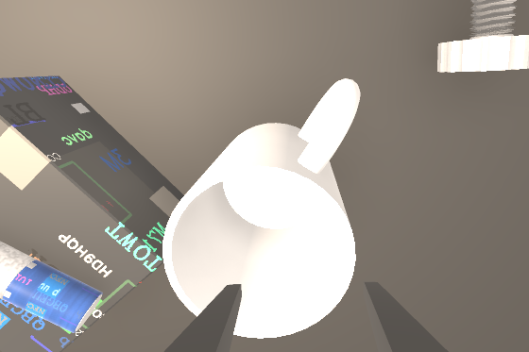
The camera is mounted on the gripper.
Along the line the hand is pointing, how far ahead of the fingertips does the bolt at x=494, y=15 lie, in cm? 7.5 cm
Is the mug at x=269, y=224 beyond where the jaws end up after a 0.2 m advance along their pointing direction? no
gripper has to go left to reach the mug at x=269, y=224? yes
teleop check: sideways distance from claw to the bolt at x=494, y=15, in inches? right 3.5 in
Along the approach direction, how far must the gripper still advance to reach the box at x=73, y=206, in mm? 49 mm
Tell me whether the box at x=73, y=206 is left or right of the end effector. left
